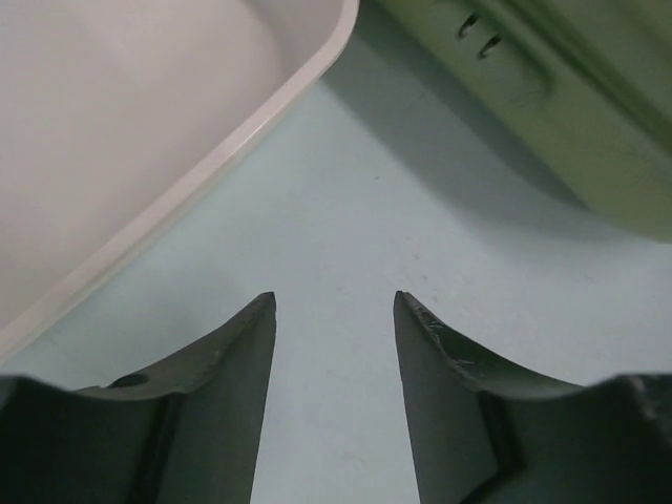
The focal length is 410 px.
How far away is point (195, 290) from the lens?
25.4 cm

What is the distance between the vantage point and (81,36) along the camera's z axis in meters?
0.263

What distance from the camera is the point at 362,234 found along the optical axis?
10.79 inches

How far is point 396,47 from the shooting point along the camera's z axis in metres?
0.297

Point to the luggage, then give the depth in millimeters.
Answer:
(567,95), 204 millimeters

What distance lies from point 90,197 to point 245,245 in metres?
0.102

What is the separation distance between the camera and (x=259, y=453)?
0.805 feet

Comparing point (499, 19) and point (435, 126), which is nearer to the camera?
point (499, 19)

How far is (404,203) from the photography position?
28.1 centimetres

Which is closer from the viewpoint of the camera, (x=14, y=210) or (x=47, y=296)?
(x=47, y=296)

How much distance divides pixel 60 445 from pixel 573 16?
22.8cm

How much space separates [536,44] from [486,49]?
1.13 inches

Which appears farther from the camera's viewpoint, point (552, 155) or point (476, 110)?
point (476, 110)

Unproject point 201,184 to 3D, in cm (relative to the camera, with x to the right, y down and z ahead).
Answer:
(-6.4, -3.4, 18.2)

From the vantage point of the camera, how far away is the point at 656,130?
0.187m

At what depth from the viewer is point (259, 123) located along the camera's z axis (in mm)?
185

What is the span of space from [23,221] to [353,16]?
0.756ft

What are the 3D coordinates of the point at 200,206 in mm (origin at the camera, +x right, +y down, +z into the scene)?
(-93, -35, 261)
